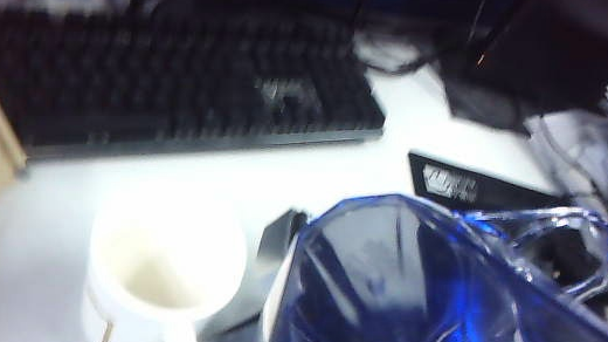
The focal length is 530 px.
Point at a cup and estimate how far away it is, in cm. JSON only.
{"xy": [167, 255], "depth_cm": 31.6}
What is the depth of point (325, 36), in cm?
59.5
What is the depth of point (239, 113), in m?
0.488
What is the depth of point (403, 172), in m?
0.608
